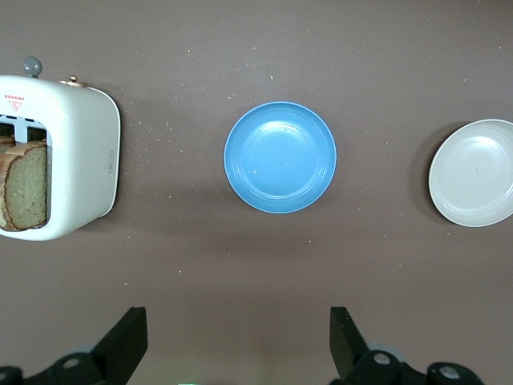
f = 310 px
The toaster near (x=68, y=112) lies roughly 38 cm from the fingertips.
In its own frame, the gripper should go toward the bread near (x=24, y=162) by 28 cm left and 8 cm up.
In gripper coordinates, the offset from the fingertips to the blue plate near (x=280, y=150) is 5 cm right, 11 cm up and 41 cm forward.
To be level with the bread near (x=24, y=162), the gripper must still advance 22 cm.
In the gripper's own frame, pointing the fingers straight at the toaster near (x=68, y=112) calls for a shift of 24 cm left and 15 cm up.
